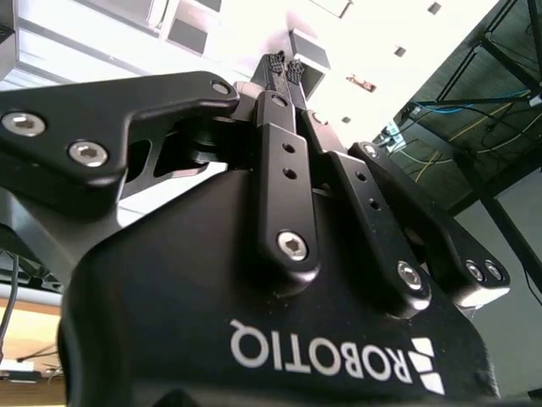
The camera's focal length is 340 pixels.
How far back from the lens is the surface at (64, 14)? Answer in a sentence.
The range from the camera to the surface at (64, 14) is 10.6 inches.

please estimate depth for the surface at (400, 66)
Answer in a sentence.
The distance between the lens and the surface at (400, 66) is 11.6 inches.

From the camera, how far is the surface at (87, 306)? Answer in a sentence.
From the viewpoint of this photo, the surface at (87, 306) is 2.2 inches away.

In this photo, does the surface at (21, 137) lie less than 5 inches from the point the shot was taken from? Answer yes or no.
Yes

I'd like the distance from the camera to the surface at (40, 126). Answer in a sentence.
In this image, the depth of the surface at (40, 126) is roughly 2.8 inches.

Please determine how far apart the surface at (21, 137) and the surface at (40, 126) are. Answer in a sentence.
In the real scene, the surface at (21, 137) and the surface at (40, 126) are separated by 0.2 inches, point to point.

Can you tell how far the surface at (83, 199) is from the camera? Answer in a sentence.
From where the picture was taken, the surface at (83, 199) is about 2.7 inches away.

